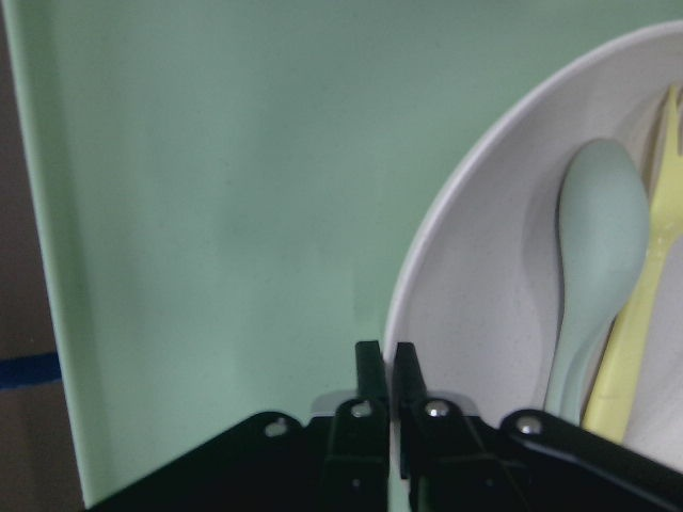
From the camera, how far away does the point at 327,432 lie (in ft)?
0.367

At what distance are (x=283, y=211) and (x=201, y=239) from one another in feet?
0.086

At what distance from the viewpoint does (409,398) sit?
4.79 inches

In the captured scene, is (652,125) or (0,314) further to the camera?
(652,125)

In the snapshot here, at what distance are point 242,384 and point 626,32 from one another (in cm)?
18.3

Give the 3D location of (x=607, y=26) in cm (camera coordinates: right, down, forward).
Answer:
(9.0, -8.0, 17.4)

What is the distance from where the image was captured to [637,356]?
20.5 centimetres

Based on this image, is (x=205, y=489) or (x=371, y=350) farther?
(x=371, y=350)

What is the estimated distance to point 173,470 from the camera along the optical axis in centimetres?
9.8

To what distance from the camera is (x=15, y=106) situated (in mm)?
132

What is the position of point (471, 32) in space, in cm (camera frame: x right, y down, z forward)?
(3.8, -7.1, 15.8)

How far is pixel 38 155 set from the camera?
0.439 ft

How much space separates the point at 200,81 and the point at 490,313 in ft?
0.402

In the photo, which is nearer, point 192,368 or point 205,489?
point 205,489

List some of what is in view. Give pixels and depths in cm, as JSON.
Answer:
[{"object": "plate", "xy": [480, 319], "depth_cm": 18.0}]

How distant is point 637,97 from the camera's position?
0.563 feet

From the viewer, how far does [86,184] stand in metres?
0.139

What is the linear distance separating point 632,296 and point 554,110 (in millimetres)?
84
